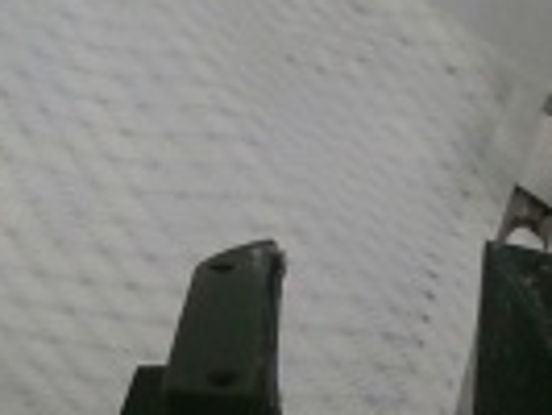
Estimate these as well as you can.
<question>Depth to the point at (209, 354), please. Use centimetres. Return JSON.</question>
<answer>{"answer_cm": 8.1}</answer>
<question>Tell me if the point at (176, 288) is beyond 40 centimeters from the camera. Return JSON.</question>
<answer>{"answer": false}</answer>
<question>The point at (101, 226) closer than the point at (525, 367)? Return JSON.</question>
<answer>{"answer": false}</answer>
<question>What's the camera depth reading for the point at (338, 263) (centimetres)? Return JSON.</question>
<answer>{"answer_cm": 18.2}</answer>
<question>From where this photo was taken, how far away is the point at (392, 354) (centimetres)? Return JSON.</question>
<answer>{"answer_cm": 17.6}</answer>
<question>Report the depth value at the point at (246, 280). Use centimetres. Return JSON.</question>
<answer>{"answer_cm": 9.4}</answer>
